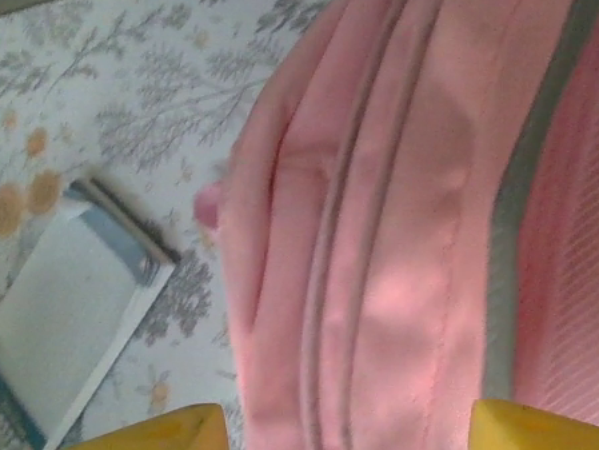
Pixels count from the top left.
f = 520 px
Which sits closer to the camera, the bag at (344, 128) or the book, in this frame?
=> The bag
